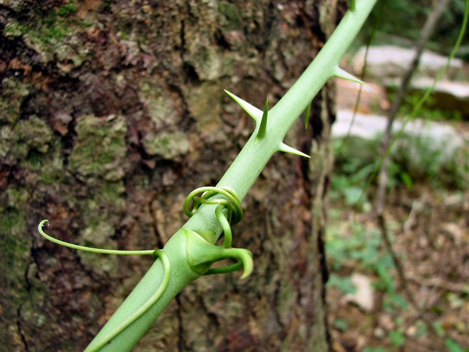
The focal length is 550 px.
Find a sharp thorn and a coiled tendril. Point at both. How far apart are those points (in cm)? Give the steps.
Sharp thorn: pixel (263, 122), depth ≈ 13.3 cm
Coiled tendril: pixel (221, 215), depth ≈ 12.8 cm
Gap in the image plane ≈ 2.4 cm
Depth gap = 13.3 - 12.8 = 0.5 cm
Distance = sqrt(gap in the image plane^2 + depth gap^2) = sqrt(2.4^2 + 0.5^2) = 2.5 cm
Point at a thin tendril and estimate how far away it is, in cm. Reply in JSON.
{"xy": [89, 248], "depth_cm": 13.5}
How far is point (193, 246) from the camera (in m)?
0.13
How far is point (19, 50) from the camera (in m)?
0.20
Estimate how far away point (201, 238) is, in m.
0.13
